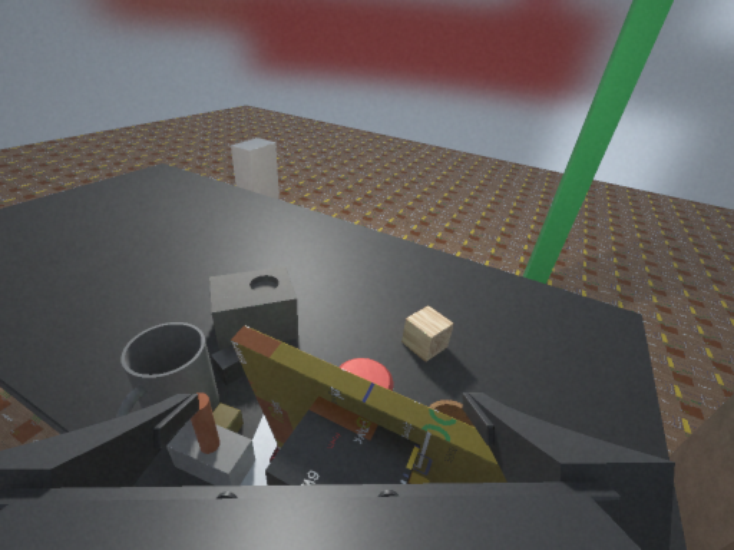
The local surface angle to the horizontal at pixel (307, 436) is 0°.
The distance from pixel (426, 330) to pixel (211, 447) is 11.3 in.
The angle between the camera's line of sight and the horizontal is 35°.
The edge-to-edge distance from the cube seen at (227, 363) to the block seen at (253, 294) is 0.6 in.
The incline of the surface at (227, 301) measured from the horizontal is 0°.
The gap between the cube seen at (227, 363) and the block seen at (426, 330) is 8.6 in.
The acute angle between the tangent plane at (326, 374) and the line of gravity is 78°.
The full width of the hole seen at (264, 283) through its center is 1.6 in.
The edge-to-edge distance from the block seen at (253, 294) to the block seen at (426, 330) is 5.9 in.
